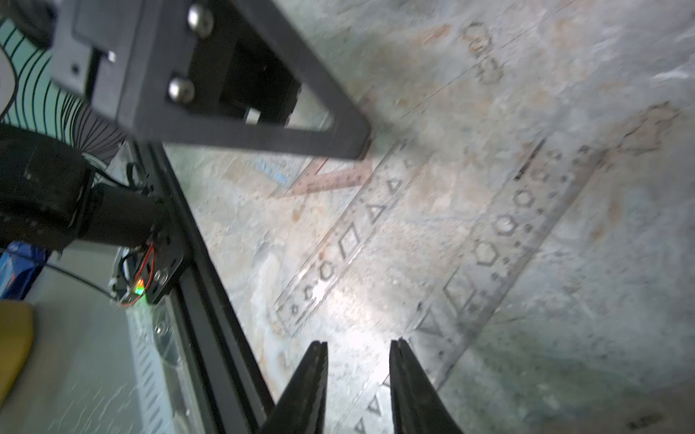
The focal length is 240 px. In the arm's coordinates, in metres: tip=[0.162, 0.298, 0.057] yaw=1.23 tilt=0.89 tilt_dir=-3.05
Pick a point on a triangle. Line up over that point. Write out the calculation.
Triangle: pixel (375, 210)
Where the gripper would land: (399, 336)
Offset right in the picture: about -0.012 m
Offset up in the picture: about 0.074 m
Picture right, in the arm's axes = (cos(yaw), sin(yaw)) = (cos(1.23), sin(1.23)) = (0.334, 0.942)
Picture up, in the arm's axes = (-sin(yaw), cos(yaw)) = (-0.942, 0.334)
Move = offset right * picture right + offset up * picture up = -0.012 * (0.334, 0.942) + 0.074 * (-0.942, 0.334) = (-0.074, 0.013) m
New position = tip + move = (0.162, 0.298) + (-0.074, 0.013) = (0.088, 0.311) m
Length of the move = sqrt((-0.074)^2 + 0.013^2) = 0.075 m
Lined up before moving (within 0.02 m)? 0.075 >= 0.02, so no
